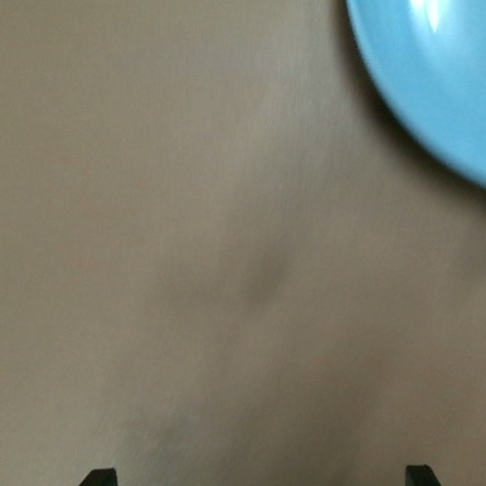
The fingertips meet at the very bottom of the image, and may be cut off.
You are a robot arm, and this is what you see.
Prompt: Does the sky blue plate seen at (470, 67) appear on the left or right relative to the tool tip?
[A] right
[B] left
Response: A

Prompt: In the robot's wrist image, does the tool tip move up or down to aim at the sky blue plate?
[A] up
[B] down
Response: A

